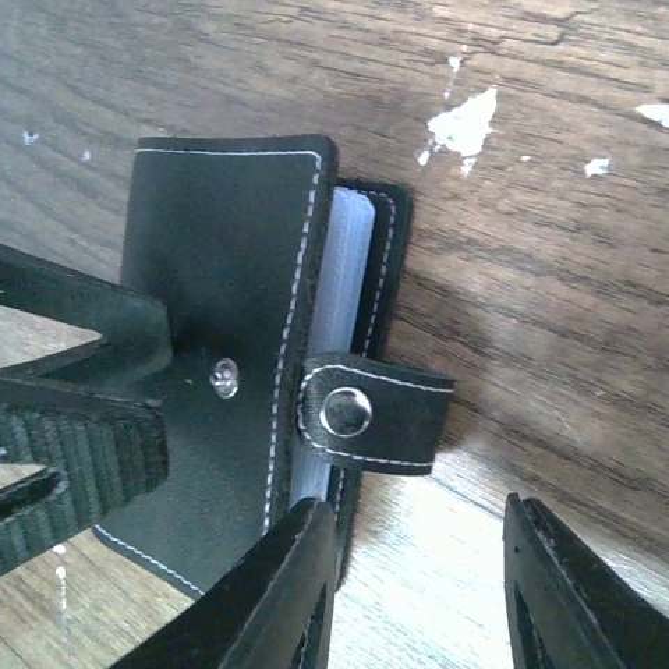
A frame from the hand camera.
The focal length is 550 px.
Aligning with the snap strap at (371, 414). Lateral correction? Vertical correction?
left by 0.009 m and up by 0.012 m
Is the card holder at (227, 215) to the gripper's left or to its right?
left
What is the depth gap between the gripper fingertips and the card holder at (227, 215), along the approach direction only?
0.042 m
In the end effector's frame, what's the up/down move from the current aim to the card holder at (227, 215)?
up by 0.046 m
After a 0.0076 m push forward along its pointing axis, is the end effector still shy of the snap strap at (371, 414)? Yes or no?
yes
